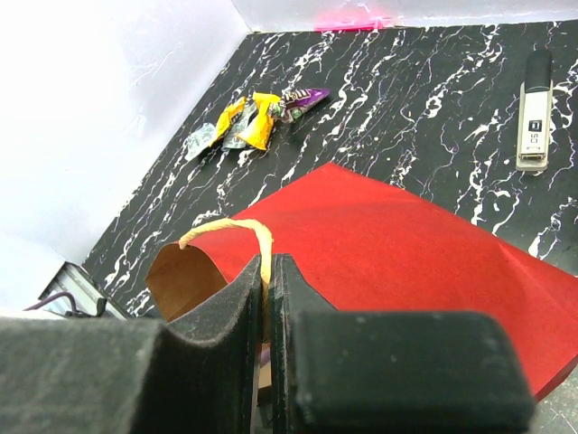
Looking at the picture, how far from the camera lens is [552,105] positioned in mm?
457

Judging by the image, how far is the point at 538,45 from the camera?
510mm

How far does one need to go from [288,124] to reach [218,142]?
0.544 ft

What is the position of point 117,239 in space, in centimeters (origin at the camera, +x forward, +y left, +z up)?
(75.1, 36.5, -4.0)

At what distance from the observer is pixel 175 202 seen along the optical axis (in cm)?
71.7

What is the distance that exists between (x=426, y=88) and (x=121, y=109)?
0.620m

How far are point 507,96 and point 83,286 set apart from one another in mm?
829

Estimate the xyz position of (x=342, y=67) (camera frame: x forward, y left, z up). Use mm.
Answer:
(684, -103, 296)

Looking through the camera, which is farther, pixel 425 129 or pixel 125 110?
pixel 125 110

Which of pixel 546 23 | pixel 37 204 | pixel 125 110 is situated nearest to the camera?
pixel 546 23

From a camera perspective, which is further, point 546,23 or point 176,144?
point 176,144

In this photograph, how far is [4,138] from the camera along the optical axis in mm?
634

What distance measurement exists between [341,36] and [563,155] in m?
0.486

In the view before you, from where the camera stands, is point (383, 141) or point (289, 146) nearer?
point (383, 141)

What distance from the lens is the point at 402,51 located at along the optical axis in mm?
631

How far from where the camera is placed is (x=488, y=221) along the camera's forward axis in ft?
1.394

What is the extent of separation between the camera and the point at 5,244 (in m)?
0.686

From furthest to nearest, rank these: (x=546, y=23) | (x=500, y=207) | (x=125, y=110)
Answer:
(x=125, y=110)
(x=546, y=23)
(x=500, y=207)

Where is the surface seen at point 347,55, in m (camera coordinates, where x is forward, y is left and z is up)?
(0.695, -0.113, 0.324)

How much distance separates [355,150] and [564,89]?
284 mm

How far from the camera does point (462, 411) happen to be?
0.110ft

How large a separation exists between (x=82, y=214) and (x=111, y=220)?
62mm

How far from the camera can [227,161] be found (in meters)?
0.705
